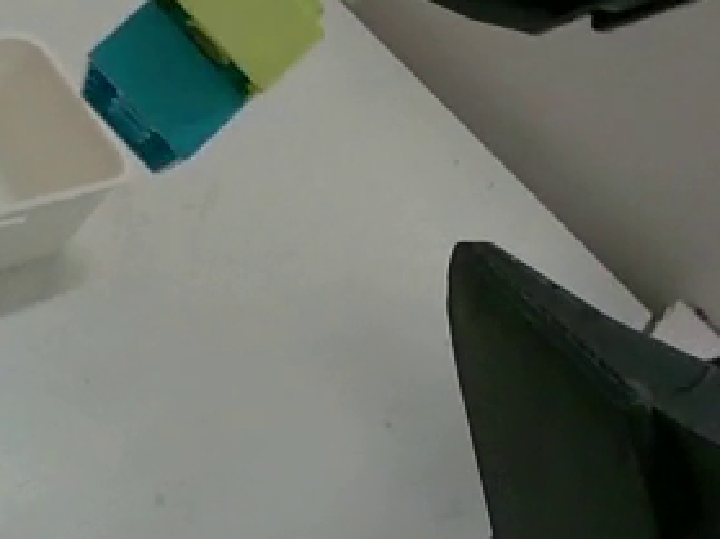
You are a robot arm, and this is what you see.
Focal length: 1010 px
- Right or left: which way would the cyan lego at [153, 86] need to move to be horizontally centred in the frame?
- right
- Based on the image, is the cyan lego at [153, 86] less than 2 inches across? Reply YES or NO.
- YES
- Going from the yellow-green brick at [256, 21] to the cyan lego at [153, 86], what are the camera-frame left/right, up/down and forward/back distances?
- 0.8 inches left / 0.5 inches down / 0.2 inches forward
